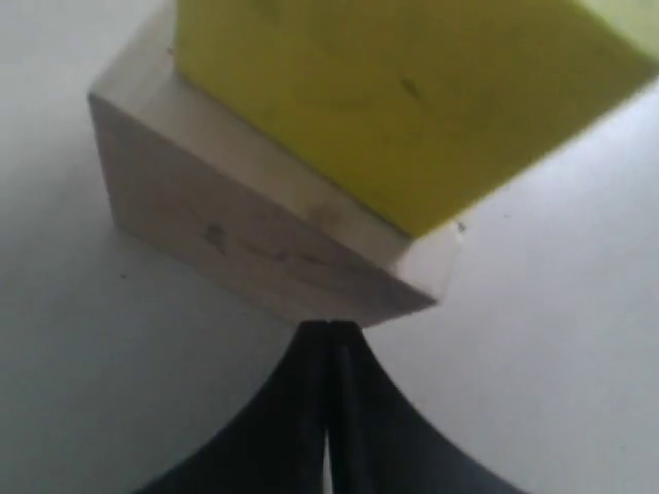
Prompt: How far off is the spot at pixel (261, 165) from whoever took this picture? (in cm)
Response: 10 cm.

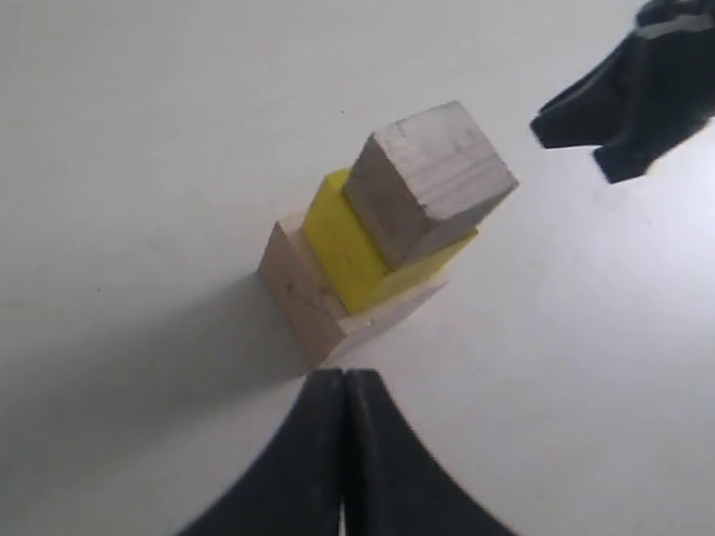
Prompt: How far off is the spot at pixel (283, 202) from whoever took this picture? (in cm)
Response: 45 cm.

